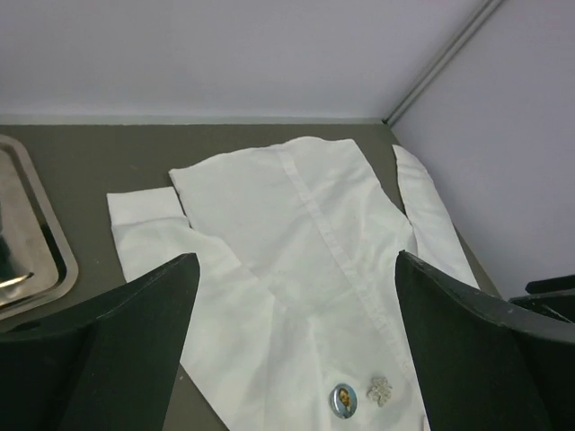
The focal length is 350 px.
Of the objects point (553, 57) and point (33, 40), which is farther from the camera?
point (553, 57)

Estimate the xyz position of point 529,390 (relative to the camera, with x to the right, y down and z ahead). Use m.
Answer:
(0.042, 0.031, 0.062)

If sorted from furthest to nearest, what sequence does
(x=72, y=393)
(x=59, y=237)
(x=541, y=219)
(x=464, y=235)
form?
(x=464, y=235)
(x=541, y=219)
(x=59, y=237)
(x=72, y=393)

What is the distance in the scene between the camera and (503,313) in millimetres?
86

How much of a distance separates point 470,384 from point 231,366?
42.3cm

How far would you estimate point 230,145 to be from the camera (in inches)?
26.48

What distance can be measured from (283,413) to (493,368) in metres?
0.436

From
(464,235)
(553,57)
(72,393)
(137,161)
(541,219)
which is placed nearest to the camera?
(72,393)

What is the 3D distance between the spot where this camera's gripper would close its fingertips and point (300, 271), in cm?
43.8

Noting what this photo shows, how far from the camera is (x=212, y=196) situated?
1.919ft

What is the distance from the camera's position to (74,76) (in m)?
0.511

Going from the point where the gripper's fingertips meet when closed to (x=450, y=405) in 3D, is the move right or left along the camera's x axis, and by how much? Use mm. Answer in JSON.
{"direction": "right", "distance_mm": 41}

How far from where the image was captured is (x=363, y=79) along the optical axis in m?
0.807

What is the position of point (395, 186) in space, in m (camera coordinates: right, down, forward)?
(0.246, -0.071, 0.833)

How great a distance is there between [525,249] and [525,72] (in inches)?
14.77

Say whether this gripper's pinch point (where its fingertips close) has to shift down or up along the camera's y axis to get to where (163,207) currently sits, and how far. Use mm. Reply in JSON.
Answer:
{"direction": "up", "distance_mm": 32}

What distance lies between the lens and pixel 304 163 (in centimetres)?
72.6

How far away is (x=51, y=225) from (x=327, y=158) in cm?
52.0

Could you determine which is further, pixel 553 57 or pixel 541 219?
pixel 541 219

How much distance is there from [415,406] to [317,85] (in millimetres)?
634

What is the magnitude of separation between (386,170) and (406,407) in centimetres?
51.8

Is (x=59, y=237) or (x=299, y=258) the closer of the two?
(x=59, y=237)

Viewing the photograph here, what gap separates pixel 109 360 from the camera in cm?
7.9

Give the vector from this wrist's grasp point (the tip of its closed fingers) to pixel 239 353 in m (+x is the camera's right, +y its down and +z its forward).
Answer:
(-0.072, 0.165, 0.320)

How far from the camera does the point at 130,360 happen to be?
0.090 m

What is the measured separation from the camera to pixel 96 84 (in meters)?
0.538

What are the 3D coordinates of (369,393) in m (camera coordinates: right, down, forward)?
(0.115, 0.264, 0.518)
